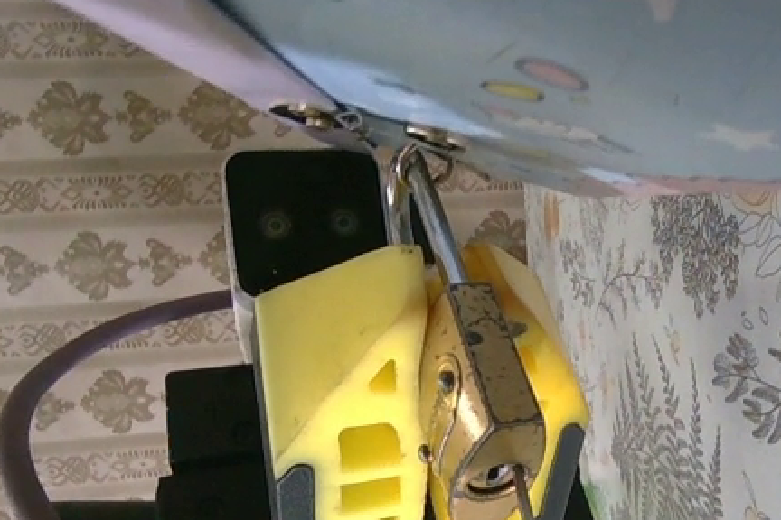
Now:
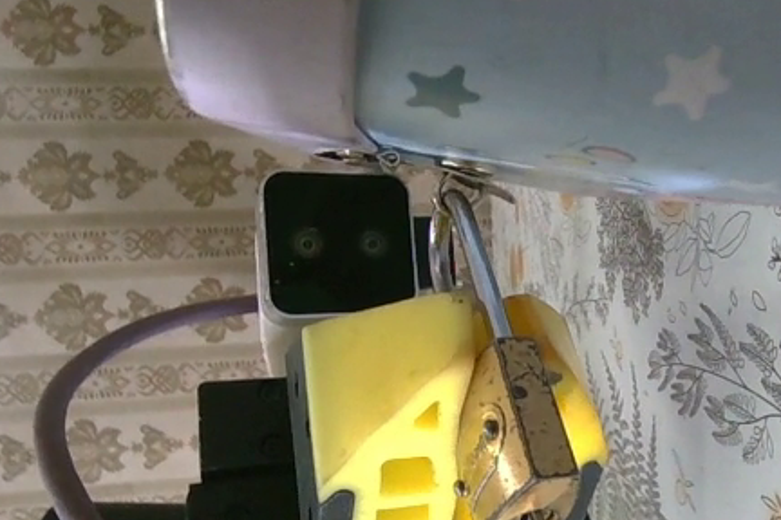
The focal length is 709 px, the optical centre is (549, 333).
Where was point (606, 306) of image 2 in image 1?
[660, 287]
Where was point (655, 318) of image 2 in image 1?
[724, 318]
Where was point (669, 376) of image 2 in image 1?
[742, 389]
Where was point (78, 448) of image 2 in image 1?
[108, 398]
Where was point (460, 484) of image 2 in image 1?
moved
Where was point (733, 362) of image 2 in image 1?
out of view
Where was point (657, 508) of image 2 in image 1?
out of view
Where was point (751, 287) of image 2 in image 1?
out of view
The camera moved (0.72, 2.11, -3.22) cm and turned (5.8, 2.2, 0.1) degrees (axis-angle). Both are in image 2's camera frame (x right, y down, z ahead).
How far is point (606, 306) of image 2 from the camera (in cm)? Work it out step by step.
In image 1: (660, 287)
Lens distortion: small
Corrected for the turn = (660, 287) rotated by (-5.8, -2.2, -0.1) degrees = (632, 359)
Shift in y = 359 - 306 = 53 px
Pixels from centre = 359 - 333 = 26 px
Depth = (focal length * move down - pixels from centre * move ahead) / shift = (709 * 2.11 - 26 * (-3.22)) / 53 = (1495.99 - (-83.72)) / 53 = 1579.71 / 53 = 29.8 cm
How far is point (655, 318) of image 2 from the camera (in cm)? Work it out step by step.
In image 1: (724, 318)
Lens distortion: small
Corrected for the turn = (724, 318) rotated by (-5.8, -2.2, -0.1) degrees = (696, 389)
Shift in y = 389 - 318 = 71 px
Pixels from centre = 389 - 333 = 56 px
Depth = (focal length * move down - pixels from centre * move ahead) / shift = (709 * 2.11 - 56 * (-3.22)) / 71 = (1495.99 - (-180.32)) / 71 = 1676.31 / 71 = 23.6 cm
